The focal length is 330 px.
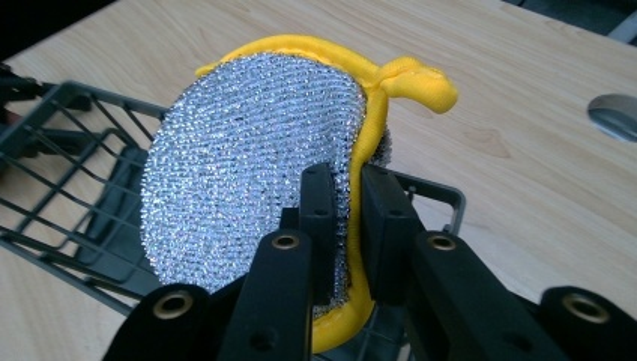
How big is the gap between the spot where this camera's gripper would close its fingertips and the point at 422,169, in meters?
0.156

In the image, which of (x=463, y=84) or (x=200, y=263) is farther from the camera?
(x=463, y=84)

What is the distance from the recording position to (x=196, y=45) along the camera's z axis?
36.5 centimetres

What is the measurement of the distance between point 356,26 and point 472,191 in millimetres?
220

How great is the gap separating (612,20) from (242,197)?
1.678m

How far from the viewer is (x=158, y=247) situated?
0.380 feet

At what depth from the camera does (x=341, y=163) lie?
9.7cm

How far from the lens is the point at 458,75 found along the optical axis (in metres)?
0.296

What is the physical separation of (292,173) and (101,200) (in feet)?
0.647

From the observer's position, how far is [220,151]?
115 millimetres

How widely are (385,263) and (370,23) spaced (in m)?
0.335

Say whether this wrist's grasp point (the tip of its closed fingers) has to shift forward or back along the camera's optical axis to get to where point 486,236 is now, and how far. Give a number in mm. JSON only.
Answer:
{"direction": "forward", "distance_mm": 106}

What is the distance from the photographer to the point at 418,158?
0.255 m

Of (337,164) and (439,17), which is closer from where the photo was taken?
(337,164)

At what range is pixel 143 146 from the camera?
298mm

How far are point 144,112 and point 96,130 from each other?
17.8 centimetres

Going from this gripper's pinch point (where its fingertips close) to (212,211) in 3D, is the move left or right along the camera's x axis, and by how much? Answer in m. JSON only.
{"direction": "left", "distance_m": 0.044}

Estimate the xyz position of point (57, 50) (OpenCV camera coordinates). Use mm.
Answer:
(-316, -158, 394)

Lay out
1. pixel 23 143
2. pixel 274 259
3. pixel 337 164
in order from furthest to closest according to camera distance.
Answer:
pixel 23 143 > pixel 337 164 > pixel 274 259

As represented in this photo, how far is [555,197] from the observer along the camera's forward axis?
22.6cm

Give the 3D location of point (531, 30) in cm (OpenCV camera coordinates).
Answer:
(20.8, -14.6, 31.7)

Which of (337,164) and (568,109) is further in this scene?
(568,109)

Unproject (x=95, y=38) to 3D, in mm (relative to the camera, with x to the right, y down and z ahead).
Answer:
(-273, -174, 398)

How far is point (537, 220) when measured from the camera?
0.220 m

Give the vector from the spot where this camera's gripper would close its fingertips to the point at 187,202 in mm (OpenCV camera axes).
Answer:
(-55, 1, 3)

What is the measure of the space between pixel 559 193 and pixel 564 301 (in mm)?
214

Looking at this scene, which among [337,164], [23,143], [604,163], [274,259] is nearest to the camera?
[274,259]
